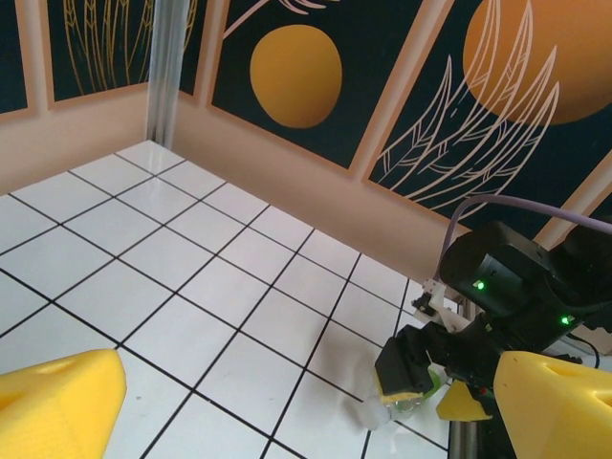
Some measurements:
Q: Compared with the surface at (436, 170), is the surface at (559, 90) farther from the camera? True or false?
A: false
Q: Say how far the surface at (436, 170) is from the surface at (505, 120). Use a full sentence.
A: The real-world distance between the surface at (436, 170) and the surface at (505, 120) is approximately 13.1 cm.
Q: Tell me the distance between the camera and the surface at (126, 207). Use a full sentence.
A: In this image, the depth of the surface at (126, 207) is roughly 60.7 cm.
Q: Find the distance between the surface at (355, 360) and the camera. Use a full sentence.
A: The distance from the camera to the surface at (355, 360) is 52.1 cm.
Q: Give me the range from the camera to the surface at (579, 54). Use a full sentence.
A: The camera is separated from the surface at (579, 54) by 52.1 cm.
